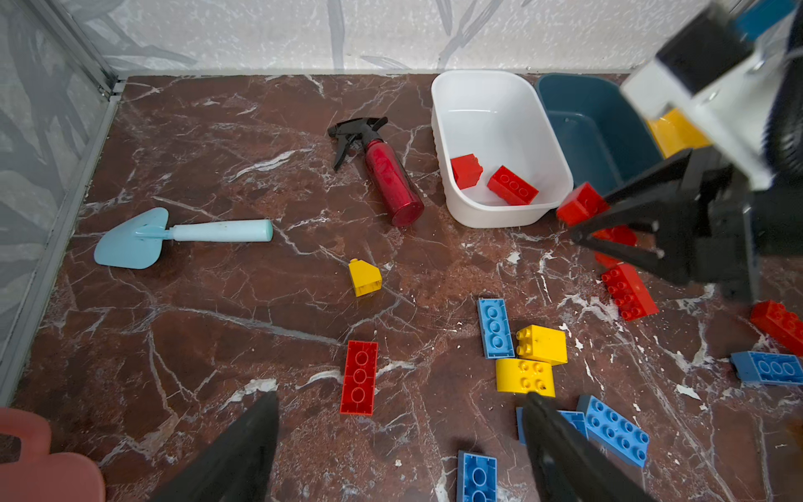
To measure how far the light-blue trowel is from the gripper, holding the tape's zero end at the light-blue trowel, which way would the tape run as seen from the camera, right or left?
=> right
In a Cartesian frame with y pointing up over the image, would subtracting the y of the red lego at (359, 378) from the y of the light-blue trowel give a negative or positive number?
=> positive
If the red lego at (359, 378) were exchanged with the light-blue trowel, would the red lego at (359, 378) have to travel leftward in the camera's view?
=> yes
